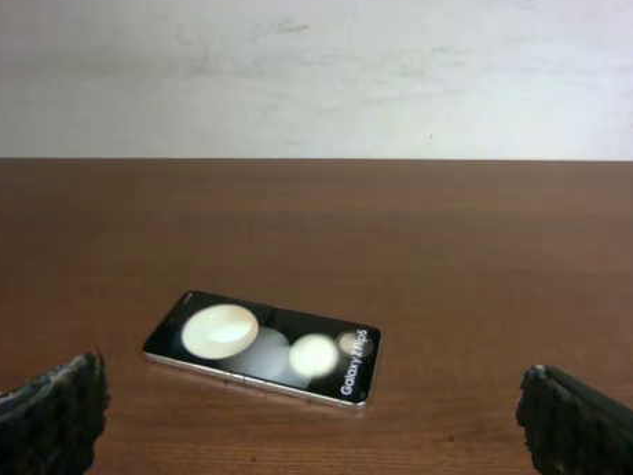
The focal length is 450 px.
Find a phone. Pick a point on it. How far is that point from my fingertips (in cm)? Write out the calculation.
Where the fingertips would meet: at (319, 386), depth ≈ 9.5 cm
Phone: at (289, 351), depth ≈ 31.7 cm
Ahead = object depth − fingertip depth = 31.7 − 9.5 = 22.2 cm
Right of the fingertips ≈ -2.3 cm
Down from the fingertips ≈ 5.4 cm
Total distance = √(ahead² + right² + down²) = √(22.2² + (-2.3)² + 5.4²) = 23.0 cm
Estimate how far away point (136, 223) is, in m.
0.478
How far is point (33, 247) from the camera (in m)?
0.442
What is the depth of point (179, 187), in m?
0.551
